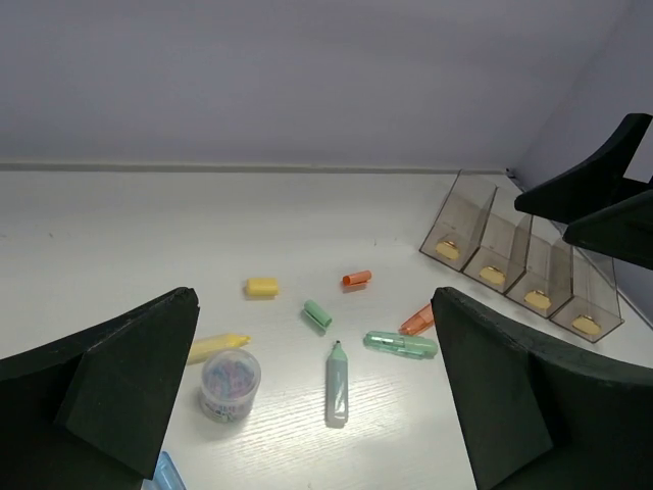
Q1. distance left right from fingers to the orange cap?
Options: left by 2 inches | right by 2 inches
A1. right by 2 inches

Q2. How far to the left or right of where the gripper is pointing is the tub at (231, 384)?
Options: right by 4 inches | left by 4 inches
A2. left by 4 inches

Q3. I'm aiming for the marker: left or right from here?
Options: left | right
A3. right

Q4. Quick one: is the yellow highlighter leftward of the tool tip?
Options: Yes | No
A4. Yes

Q5. Let me know the depth of the marker.
Options: 26 inches | 18 inches
A5. 18 inches

